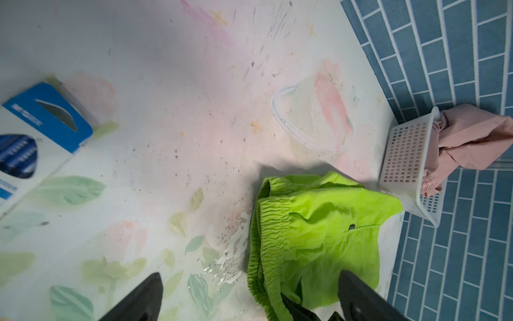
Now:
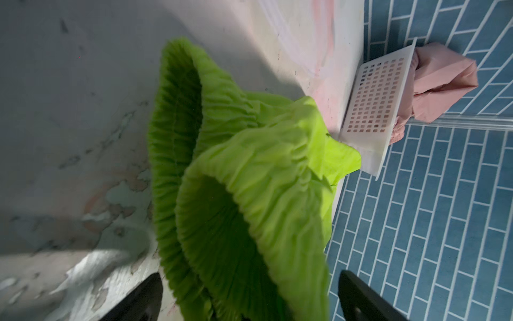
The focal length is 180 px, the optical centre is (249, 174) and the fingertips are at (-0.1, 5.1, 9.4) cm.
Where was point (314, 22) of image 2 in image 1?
[330, 126]
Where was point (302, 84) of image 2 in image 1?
[325, 159]
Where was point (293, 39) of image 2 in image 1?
[315, 141]
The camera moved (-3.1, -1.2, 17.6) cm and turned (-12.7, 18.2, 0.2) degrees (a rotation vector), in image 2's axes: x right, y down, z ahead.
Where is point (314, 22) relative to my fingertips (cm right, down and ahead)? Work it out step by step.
In image 1: (330, 126)
Lens distortion: small
Without the rotation = (330, 126) rotated by (12.7, -18.2, -0.2) degrees = (271, 86)
Parallax in y = 86 - 22 = 64 px
Pixels from centre = 86 - 174 = -88 px
Depth = (focal length × move down - pixels from centre × move ahead) / parallax = (180 × (-1.2) - (-88) × 17.6) / 64 = (-216 - (-1548.8)) / 64 = 1332.8 / 64 = 20.8 cm
Right of the camera ≈ 7.5 cm
Down from the camera ≈ -16.5 cm
From the fingertips = (right, down, depth) - fingertips = (7.5, -16.5, 20.8) - (-0.1, 5.1, 9.4) = (7.6, -21.6, 11.4) cm
Would closing now pinch that exact spot? no
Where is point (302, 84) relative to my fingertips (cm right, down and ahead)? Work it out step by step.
In image 1: (325, 159)
Lens distortion: small
Without the rotation = (325, 159) rotated by (12.7, -18.2, -0.2) degrees = (265, 120)
Parallax in x = 265 - 302 = -37 px
Pixels from centre = 265 - 249 = 16 px
Depth = (focal length × move right - pixels from centre × move ahead) / parallax = (180 × (-3.1) - 16 × 17.6) / (-37) = (-558 - 281.6) / (-37) = -839.6 / (-37) = 22.7 cm
Right of the camera ≈ 6.6 cm
Down from the camera ≈ -10.6 cm
From the fingertips = (right, down, depth) - fingertips = (6.6, -10.6, 22.7) - (-0.1, 5.1, 9.4) = (6.7, -15.7, 13.3) cm
Would closing now pinch that exact spot? no
